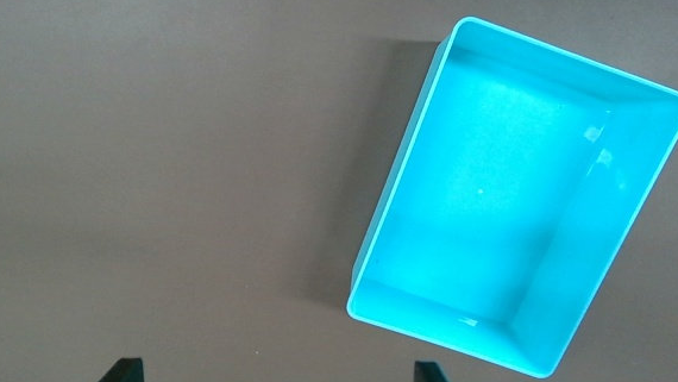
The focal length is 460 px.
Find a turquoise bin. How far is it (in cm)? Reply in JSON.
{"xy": [537, 148], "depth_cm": 54.5}
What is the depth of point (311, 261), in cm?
59.0
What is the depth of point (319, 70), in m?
0.535
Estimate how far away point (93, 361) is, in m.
0.636
